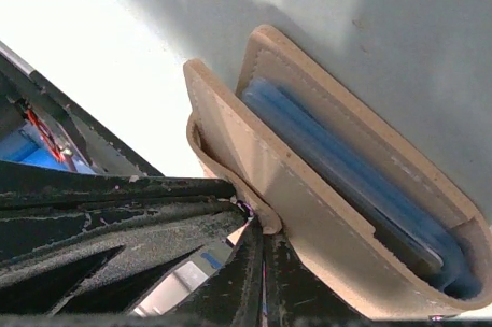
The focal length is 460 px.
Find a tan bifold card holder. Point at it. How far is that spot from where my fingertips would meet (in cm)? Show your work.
Where the fingertips would meet: at (265, 232), depth ≈ 14.9 cm
Tan bifold card holder: at (246, 156), depth ≈ 11.2 cm
Forward = object depth - fingertip depth = 11.2 - 14.9 = -3.7 cm
Right of the fingertips ≈ -0.5 cm
Down from the fingertips ≈ -2.3 cm
Total distance = sqrt(forward^2 + right^2 + down^2) = sqrt((-3.7)^2 + (-0.5)^2 + (-2.3)^2) = 4.4 cm
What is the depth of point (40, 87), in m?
0.341
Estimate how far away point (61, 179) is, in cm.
11.3
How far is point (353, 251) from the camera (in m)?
0.100
